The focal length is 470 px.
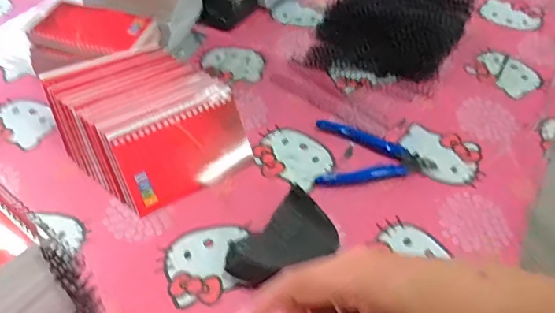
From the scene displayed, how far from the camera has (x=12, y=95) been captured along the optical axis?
52.3 cm

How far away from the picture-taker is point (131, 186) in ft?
1.388

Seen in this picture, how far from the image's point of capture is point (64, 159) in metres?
0.466

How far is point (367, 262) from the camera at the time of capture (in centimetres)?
26.6

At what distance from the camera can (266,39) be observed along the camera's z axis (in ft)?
2.097

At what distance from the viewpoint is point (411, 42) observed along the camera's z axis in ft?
2.020

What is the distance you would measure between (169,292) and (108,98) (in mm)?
196

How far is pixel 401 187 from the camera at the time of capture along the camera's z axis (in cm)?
48.6

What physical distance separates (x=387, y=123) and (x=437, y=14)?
176 millimetres

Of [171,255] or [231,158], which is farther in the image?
[231,158]

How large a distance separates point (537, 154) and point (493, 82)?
0.391 ft

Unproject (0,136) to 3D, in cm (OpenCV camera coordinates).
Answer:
(-30.2, -2.2, 47.7)

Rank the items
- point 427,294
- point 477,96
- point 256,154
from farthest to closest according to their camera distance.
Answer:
point 477,96 → point 256,154 → point 427,294

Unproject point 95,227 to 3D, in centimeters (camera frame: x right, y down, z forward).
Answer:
(-16.8, 6.6, 41.8)

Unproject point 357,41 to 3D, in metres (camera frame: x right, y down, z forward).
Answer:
(0.098, -0.145, 0.618)

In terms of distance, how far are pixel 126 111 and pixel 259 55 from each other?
230mm

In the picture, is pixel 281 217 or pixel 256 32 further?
pixel 256 32

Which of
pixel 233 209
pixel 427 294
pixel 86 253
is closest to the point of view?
pixel 427 294

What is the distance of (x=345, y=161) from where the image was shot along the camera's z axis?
50.2 cm

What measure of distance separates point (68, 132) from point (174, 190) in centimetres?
12.3

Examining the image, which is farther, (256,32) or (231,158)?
(256,32)

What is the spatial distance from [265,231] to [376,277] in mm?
178

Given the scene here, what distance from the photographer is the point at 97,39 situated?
1.672 feet
